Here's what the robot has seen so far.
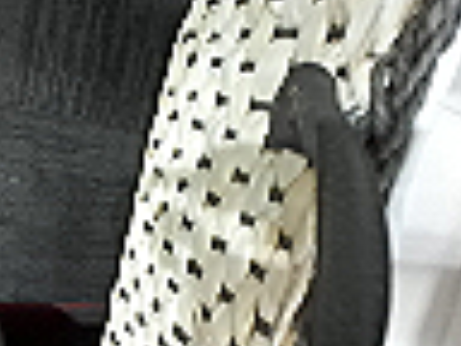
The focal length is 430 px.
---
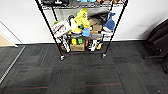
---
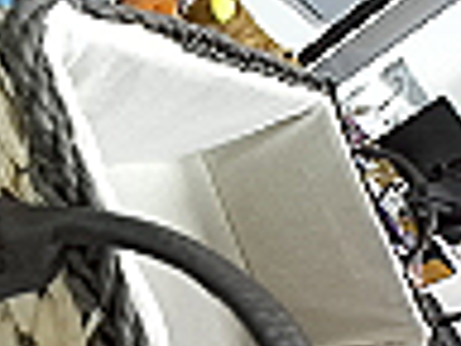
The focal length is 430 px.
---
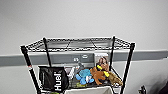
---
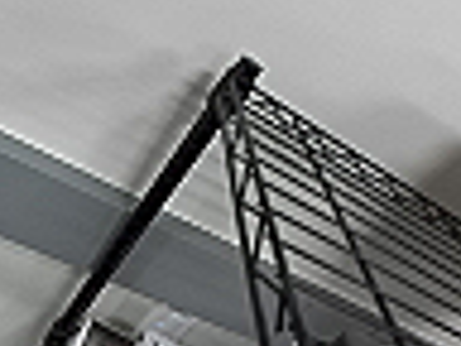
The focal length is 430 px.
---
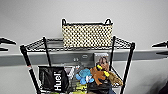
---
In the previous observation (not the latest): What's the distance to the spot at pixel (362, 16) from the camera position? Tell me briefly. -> Depth: 0.475 m.
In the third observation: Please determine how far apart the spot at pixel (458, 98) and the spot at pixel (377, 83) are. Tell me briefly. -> roughly 1.919 m
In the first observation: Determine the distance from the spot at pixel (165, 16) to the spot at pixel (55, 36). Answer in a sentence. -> That's roughly 0.116 m.
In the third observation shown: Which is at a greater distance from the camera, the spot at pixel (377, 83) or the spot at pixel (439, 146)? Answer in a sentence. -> That would be the spot at pixel (377, 83).
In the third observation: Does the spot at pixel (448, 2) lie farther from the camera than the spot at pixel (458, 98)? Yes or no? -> No
